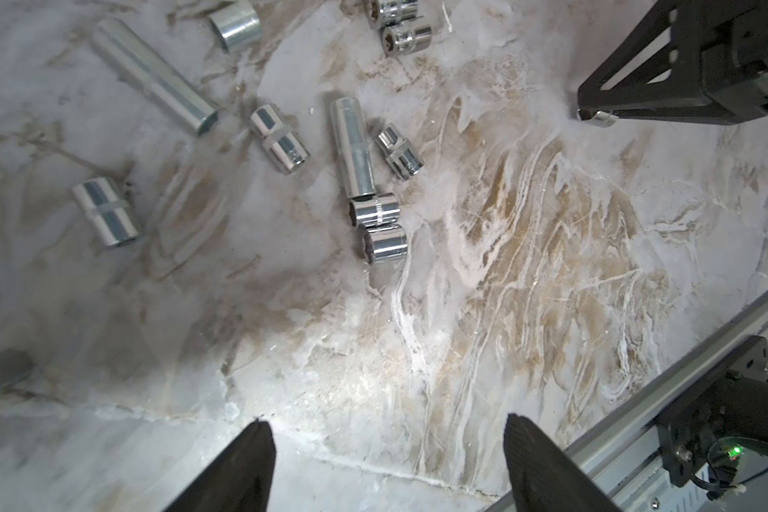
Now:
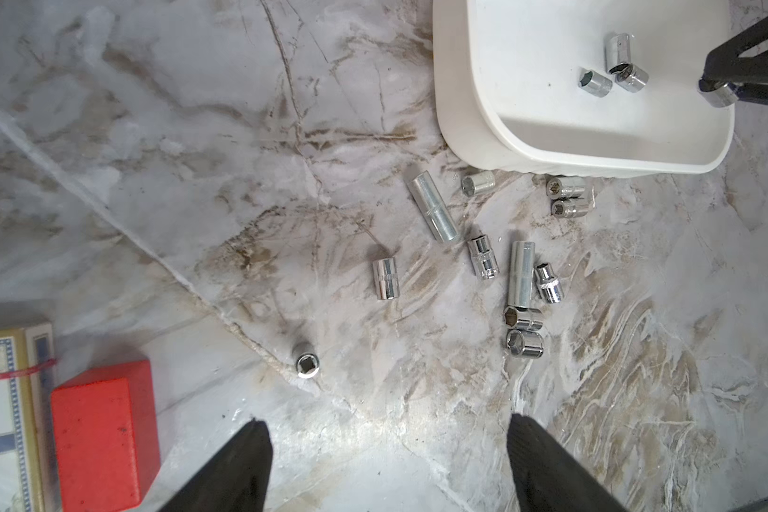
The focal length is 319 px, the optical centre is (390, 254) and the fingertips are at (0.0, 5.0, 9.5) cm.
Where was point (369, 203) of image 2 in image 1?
[43, 103]
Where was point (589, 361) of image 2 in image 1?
[492, 239]
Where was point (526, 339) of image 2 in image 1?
[378, 237]
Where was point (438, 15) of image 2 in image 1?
out of view
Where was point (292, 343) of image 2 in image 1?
out of view
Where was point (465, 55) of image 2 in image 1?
out of view
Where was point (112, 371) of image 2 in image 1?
out of view
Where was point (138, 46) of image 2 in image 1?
out of view
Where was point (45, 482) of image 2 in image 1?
out of view
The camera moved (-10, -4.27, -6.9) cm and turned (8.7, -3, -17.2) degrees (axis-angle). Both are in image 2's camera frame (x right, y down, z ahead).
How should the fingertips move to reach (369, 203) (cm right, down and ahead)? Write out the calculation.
Same point in image 1: (43, 103)
Lens distortion: small
With the camera's turn undone = (43, 103) rotated by (-8.7, 3, 17.2) degrees = (146, 84)
Disparity in x = 146 - 369 = -223 px
Pixels from centre = 146 - 390 = -244 px
Depth = (focal length * move right - pixels from centre * move ahead) / disparity = (319 * (-10) - (-244) * (-6.9)) / (-223) = (-3190 - 1683.6) / (-223) = -4873.6 / (-223) = 21.9 cm
Right of the camera: about -1.4 cm
Down from the camera: about -3.3 cm
From the fingertips = (right, down, depth) - fingertips = (-1.4, -3.3, 21.9) - (0.0, 5.0, 9.5) = (-1.4, -8.3, 12.4) cm
If I closed now, would that point be between the fingertips? no
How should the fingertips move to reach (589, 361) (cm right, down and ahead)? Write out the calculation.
Same point in image 1: (492, 239)
Lens distortion: small
With the camera's turn undone = (492, 239) rotated by (-8.7, 3, 17.2) degrees = (504, 321)
Disparity in x = 504 - 589 = -85 px
Pixels from centre = 504 - 390 = 114 px
Depth = (focal length * move right - pixels from centre * move ahead) / disparity = (319 * (-10) - 114 * (-6.9)) / (-85) = (-3190 - (-786.6)) / (-85) = -2403.4 / (-85) = 28.3 cm
Right of the camera: about 17.8 cm
Down from the camera: about 8.8 cm
From the fingertips = (right, down, depth) - fingertips = (17.8, 8.8, 28.3) - (0.0, 5.0, 9.5) = (17.8, 3.8, 18.8) cm
If I closed now, would that point be between the fingertips? no
